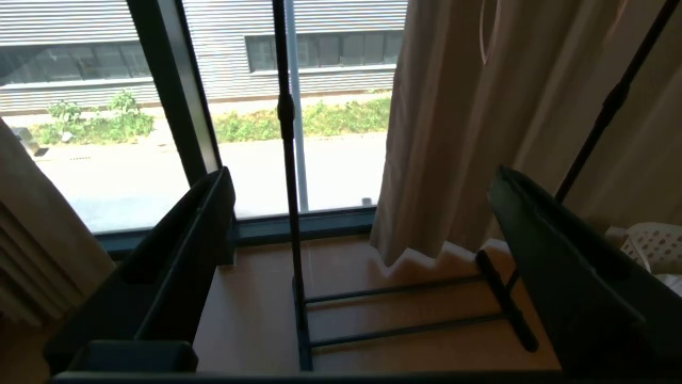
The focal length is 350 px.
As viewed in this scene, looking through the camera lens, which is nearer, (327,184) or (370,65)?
(370,65)

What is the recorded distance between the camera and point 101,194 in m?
1.265

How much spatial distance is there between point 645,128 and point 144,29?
1438 millimetres

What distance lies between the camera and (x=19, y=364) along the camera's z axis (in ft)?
3.534

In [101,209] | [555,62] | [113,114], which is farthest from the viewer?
[101,209]

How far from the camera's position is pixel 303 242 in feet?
4.772

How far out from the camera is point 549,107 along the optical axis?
1027mm

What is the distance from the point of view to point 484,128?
1.057 meters

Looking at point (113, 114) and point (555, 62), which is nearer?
point (555, 62)

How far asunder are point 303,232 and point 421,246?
475mm

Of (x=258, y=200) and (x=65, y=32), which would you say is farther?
(x=258, y=200)

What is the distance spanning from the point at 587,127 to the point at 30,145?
175.1cm

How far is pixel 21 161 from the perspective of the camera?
916mm

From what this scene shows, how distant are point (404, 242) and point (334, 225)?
0.306 m

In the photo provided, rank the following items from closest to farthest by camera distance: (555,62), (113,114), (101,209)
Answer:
(555,62), (113,114), (101,209)

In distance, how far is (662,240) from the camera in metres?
1.175

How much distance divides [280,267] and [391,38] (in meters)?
0.909

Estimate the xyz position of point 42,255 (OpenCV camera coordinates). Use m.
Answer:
(-0.910, 0.199, 1.054)

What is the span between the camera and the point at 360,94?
1.174 m

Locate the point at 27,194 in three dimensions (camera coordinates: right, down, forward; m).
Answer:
(-0.861, 0.011, 0.950)

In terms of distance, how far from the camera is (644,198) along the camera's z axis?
136.9 centimetres

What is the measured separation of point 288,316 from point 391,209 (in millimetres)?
518

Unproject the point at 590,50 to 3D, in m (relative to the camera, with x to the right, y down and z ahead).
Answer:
(0.681, -0.379, 0.932)
